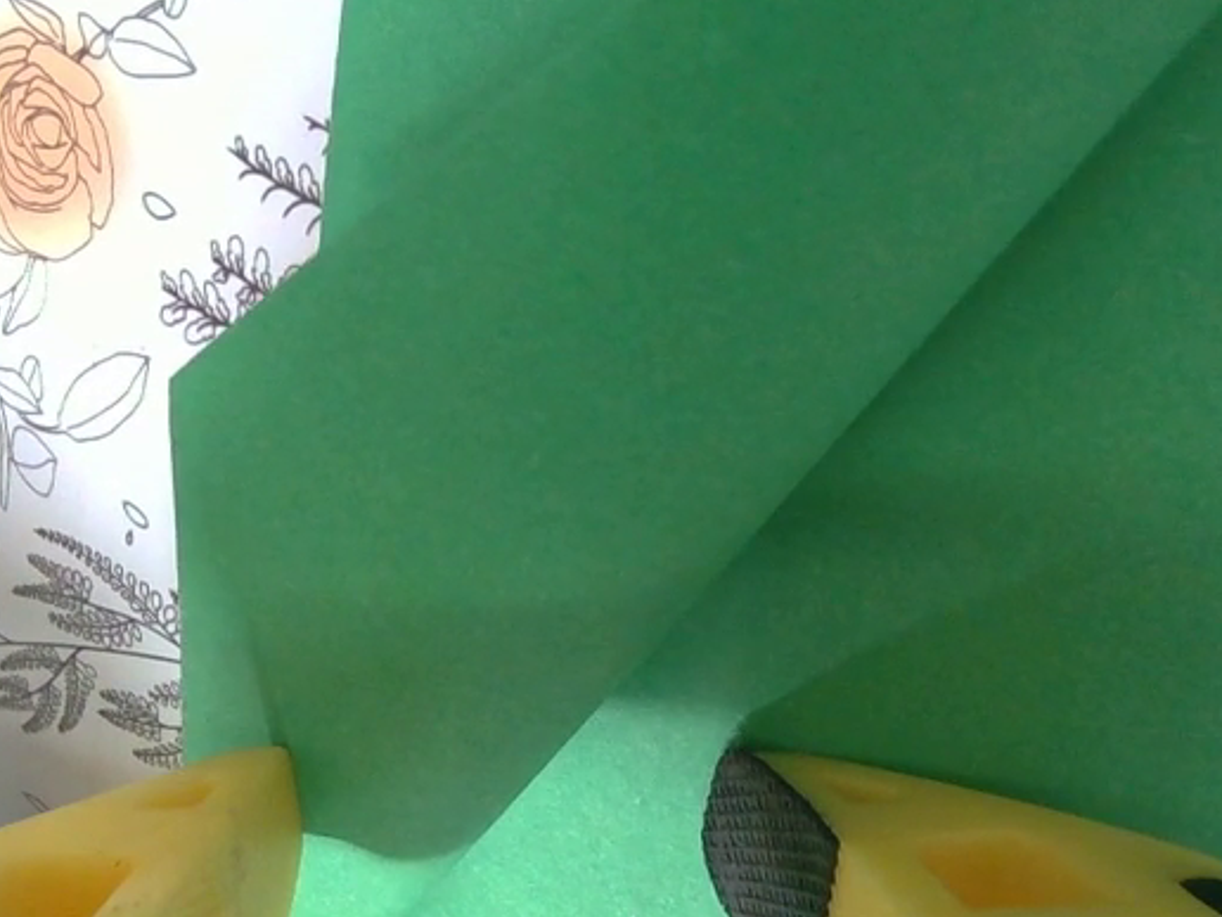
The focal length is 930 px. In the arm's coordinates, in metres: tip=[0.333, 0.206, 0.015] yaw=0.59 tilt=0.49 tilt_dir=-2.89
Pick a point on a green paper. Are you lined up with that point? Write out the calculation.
Green paper: at (638, 249)
Where the gripper would land: (527, 785)
Offset right in the picture ≈ 0.011 m
Offset up in the picture ≈ 0.055 m
Picture right, in the arm's axes = (cos(yaw), sin(yaw)) = (cos(0.59), sin(0.59)) = (0.831, 0.556)
Picture up, in the arm's axes = (-sin(yaw), cos(yaw)) = (-0.556, 0.831)
Move = offset right × picture right + offset up × picture up = 0.011 × (0.831, 0.556) + 0.055 × (-0.556, 0.831) = (-0.021, 0.052) m
Target = tip + move = (0.333, 0.206) + (-0.021, 0.052) = (0.312, 0.258) m
Length of the move = √((-0.021)² + 0.052²) = 0.056 m
Lined up (within 0.02 m)? 0.056 ≥ 0.02, so no
